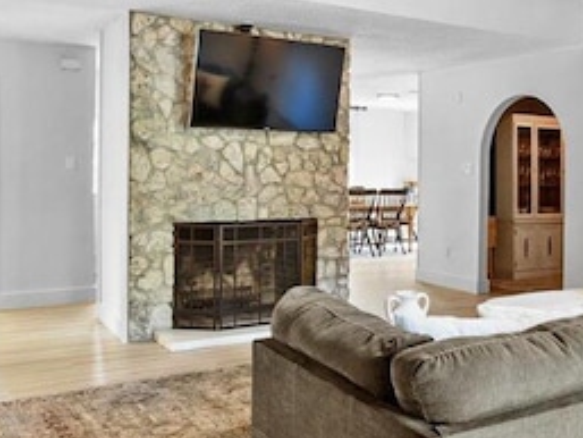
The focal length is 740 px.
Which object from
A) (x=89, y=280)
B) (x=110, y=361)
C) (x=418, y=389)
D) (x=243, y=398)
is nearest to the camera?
(x=418, y=389)

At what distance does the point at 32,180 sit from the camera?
691cm

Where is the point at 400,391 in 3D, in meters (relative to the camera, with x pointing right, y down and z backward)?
(0.24, 0.37, -1.62)

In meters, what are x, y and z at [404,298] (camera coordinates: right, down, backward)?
(0.39, 0.26, -2.48)

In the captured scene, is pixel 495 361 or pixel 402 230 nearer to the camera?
pixel 495 361

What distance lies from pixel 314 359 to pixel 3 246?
5381 mm

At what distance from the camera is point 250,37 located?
5.73 meters

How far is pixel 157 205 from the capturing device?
5627mm

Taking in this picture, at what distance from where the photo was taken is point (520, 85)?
7.00 m

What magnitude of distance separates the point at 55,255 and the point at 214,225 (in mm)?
1929

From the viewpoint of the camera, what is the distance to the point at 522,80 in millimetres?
6966

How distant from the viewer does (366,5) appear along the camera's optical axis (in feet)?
16.9

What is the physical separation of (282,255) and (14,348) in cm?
204

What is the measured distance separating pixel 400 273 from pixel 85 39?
4.51 metres

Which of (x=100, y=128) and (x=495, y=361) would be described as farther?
(x=100, y=128)

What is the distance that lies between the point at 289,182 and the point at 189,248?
0.98 metres

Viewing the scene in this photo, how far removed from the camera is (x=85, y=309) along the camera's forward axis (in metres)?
6.80

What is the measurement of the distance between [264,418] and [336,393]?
450mm

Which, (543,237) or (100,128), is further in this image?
(543,237)

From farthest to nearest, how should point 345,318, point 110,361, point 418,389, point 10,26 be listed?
point 10,26, point 110,361, point 345,318, point 418,389

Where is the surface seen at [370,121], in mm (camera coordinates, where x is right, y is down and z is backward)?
(1524, -1845, -13813)

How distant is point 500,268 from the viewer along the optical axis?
7.85 meters

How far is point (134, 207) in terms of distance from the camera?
5.54 m
